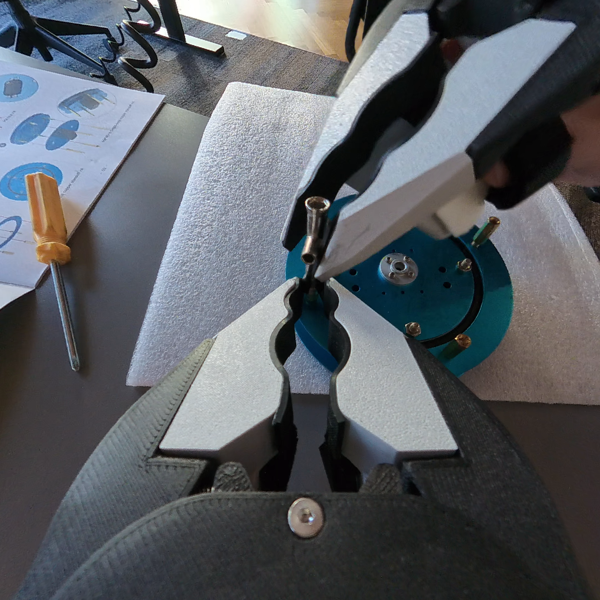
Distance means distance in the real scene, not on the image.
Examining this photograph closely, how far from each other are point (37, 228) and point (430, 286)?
0.235 metres

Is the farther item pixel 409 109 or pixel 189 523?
pixel 409 109

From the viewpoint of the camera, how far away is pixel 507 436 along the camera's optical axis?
0.063 metres

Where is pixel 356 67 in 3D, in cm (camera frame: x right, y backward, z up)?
(2.4, -12.8, 9.8)

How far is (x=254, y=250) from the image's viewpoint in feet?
0.656

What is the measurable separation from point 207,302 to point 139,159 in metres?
0.149

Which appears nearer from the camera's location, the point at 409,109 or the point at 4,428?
the point at 409,109

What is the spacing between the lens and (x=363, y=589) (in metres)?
0.041

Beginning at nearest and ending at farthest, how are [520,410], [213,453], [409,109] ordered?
[213,453]
[409,109]
[520,410]

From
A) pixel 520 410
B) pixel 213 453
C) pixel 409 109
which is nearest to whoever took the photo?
pixel 213 453

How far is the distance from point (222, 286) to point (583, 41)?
0.573 ft

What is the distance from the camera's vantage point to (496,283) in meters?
0.155

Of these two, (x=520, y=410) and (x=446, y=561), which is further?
(x=520, y=410)

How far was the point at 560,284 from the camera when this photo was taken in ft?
0.600

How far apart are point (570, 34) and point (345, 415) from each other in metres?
0.117

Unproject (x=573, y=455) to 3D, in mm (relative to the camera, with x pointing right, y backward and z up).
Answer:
(136, -139, -78)

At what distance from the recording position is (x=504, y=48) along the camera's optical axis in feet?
0.294

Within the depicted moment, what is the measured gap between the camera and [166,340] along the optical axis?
0.171 m

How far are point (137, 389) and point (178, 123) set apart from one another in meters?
0.230

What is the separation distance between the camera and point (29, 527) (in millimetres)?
133

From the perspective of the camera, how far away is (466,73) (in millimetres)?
95

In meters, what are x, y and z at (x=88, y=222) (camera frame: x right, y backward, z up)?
(-0.145, -0.217, 0.053)

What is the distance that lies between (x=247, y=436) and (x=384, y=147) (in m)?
0.128
